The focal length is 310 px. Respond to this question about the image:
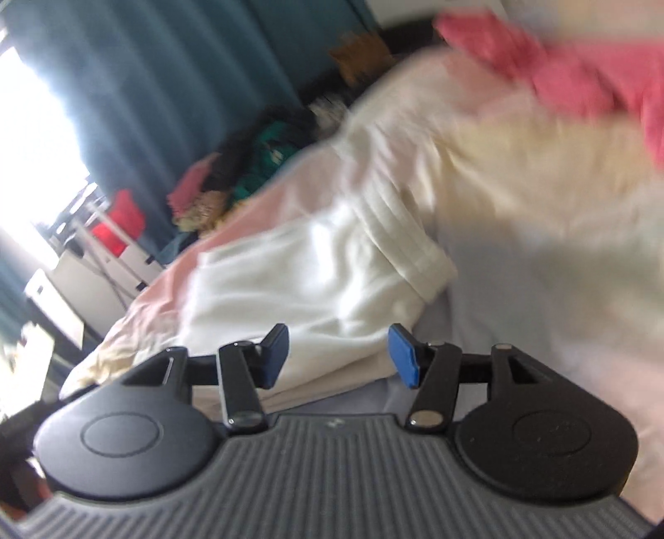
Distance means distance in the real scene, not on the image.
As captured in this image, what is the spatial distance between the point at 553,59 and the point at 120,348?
113.3 centimetres

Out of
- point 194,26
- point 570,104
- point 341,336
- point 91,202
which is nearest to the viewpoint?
point 341,336

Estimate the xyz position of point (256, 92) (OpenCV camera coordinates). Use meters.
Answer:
(-0.430, -0.874, 1.421)

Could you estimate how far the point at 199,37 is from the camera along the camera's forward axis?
114.6 centimetres

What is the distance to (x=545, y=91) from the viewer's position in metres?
0.424

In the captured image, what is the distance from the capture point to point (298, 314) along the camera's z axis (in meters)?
0.305

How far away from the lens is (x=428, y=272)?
250 millimetres

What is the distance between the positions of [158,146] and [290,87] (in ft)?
2.504

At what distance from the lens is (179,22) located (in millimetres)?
1057

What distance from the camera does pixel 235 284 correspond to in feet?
1.223

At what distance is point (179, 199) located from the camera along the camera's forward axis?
1307mm

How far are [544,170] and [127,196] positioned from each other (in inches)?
54.13

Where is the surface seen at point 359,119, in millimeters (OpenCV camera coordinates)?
(47, -311, 640)

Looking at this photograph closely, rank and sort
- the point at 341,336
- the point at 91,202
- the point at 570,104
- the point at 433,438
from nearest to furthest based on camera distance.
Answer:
the point at 433,438 → the point at 341,336 → the point at 570,104 → the point at 91,202

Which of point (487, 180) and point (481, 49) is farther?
point (481, 49)

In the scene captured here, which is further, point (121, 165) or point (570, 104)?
point (121, 165)

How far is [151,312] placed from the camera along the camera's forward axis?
54.0 centimetres

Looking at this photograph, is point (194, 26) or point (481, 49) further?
point (194, 26)

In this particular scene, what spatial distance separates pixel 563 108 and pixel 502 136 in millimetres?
151

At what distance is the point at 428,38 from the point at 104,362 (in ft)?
5.756

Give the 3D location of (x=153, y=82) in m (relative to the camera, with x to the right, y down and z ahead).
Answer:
(-0.923, -0.880, 1.154)

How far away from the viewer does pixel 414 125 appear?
533 millimetres

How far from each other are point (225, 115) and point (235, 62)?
0.293 m
